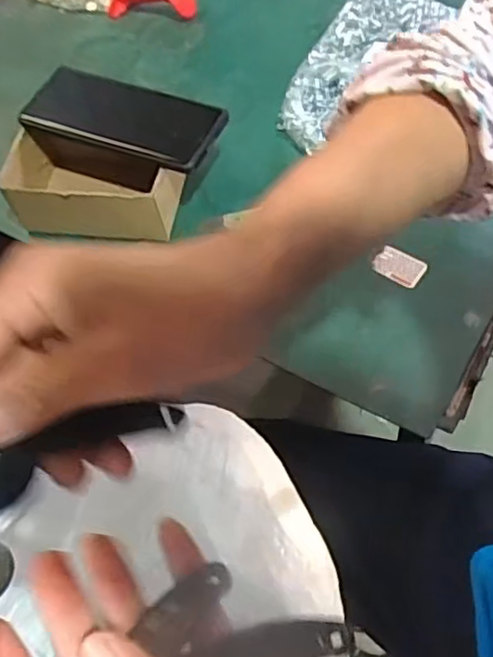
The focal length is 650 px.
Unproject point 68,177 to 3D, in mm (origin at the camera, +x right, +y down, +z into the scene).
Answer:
(-143, -121, 586)

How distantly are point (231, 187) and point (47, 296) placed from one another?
0.363m

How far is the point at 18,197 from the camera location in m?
0.516

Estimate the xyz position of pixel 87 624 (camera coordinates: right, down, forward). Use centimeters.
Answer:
(-5.9, 11.4, 25.1)

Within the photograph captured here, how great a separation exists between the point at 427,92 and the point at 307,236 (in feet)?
0.297

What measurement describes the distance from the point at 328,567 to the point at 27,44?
0.568 meters

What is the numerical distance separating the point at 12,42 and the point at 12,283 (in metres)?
0.532

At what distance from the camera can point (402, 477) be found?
512 millimetres

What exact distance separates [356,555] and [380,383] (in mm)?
137

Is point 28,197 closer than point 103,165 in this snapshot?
Yes

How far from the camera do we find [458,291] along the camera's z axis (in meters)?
0.501

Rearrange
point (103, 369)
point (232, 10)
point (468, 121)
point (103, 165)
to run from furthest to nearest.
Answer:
point (232, 10), point (103, 165), point (468, 121), point (103, 369)

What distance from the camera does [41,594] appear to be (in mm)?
251

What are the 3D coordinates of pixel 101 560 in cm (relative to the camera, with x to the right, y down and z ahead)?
(-5.5, 9.2, 25.7)

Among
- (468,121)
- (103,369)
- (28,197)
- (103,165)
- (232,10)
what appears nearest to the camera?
(103,369)

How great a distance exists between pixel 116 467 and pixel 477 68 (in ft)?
0.720

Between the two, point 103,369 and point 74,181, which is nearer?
point 103,369

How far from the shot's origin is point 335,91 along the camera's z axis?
0.613 meters

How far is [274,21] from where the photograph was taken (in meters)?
0.710

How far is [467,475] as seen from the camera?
507mm

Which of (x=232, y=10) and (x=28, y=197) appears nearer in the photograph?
(x=28, y=197)

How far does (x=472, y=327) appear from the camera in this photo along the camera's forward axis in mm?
484

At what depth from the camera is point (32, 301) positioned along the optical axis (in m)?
0.228
